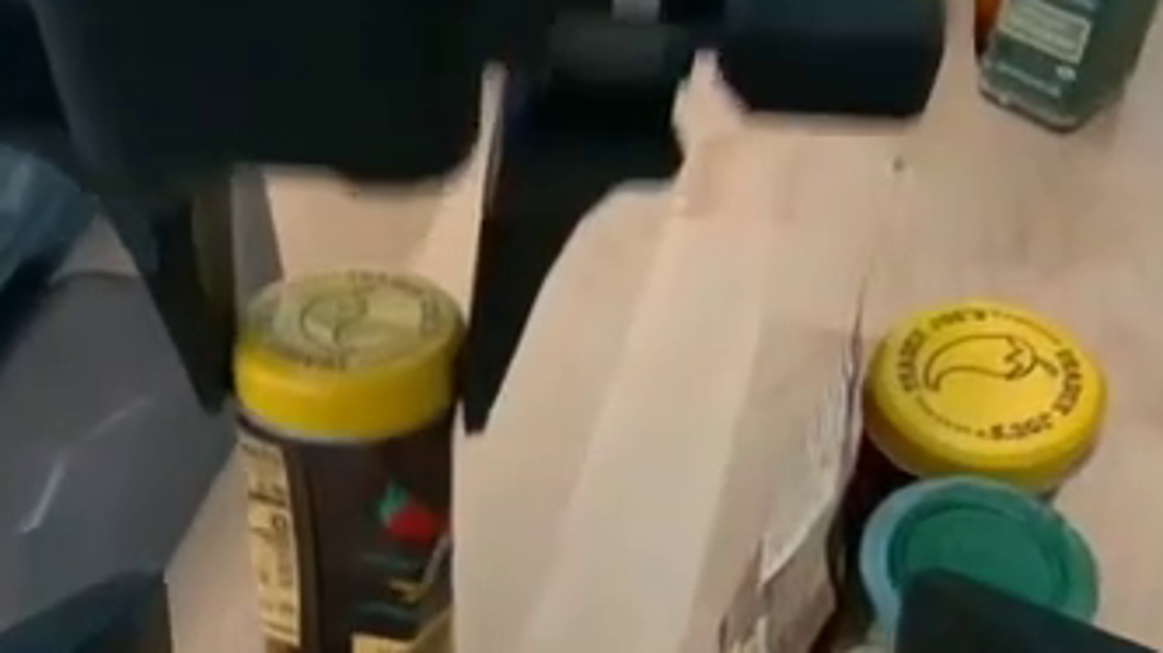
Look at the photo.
Ignore everything else; how wide is the yellow lid at [350, 336]? Tell me briefly.
Answer:
About 42mm across.
What's the range from the camera to the yellow lid at [350, 336]? Tell me briefly.
Answer:
About 220mm.
